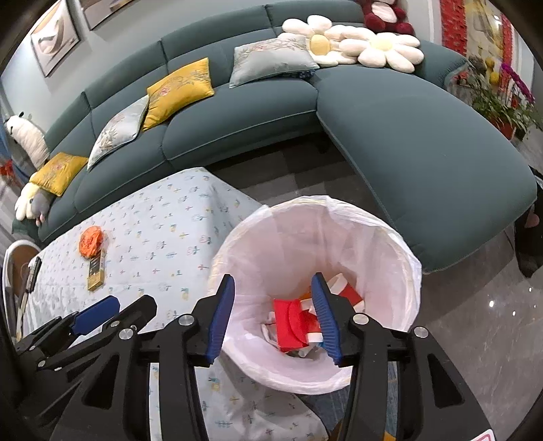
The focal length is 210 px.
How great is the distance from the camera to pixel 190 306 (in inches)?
10.60

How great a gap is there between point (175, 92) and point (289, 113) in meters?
0.600

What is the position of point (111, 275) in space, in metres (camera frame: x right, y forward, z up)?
(-0.338, 0.335, -0.100)

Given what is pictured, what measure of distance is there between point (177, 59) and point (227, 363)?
5.087 ft

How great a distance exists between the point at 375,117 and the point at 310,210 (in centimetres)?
44.1

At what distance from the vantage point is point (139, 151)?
0.791 m

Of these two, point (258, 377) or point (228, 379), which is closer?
point (258, 377)

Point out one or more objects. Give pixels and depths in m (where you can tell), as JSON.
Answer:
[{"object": "white bag", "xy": [401, 271], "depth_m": 0.220}, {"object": "packet", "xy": [96, 269], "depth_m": 0.341}, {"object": "dark green corner sofa", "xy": [389, 118], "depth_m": 0.490}, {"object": "wrapper", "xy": [91, 240]}]

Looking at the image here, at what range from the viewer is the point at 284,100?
747mm

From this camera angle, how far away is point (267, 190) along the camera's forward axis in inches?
39.17

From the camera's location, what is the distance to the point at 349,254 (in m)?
0.330

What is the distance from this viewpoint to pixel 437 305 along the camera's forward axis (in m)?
0.538

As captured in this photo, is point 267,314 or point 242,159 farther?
point 242,159

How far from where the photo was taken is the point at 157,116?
84.9cm

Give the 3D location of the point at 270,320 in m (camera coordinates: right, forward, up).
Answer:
(-0.005, 0.384, -0.181)

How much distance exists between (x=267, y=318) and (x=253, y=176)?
0.824m

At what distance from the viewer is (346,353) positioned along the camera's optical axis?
6.4cm

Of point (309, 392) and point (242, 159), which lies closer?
point (309, 392)
